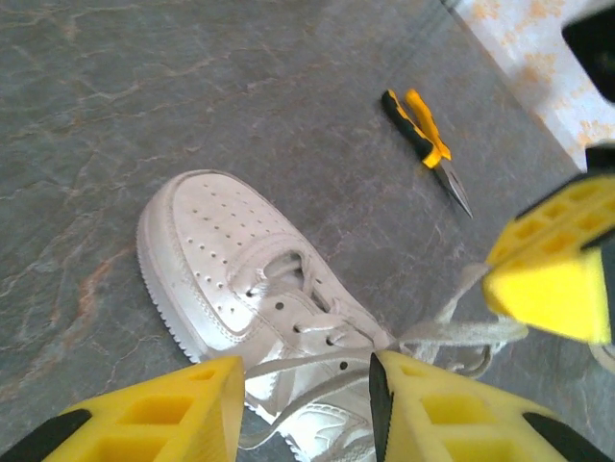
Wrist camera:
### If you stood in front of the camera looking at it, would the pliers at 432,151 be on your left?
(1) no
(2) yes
(2) yes

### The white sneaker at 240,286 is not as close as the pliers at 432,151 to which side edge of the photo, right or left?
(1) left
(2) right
(2) right

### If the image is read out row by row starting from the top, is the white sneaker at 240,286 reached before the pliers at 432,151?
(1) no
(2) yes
(1) no

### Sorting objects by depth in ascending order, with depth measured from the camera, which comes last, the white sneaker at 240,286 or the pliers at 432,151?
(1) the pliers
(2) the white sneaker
(1) the pliers

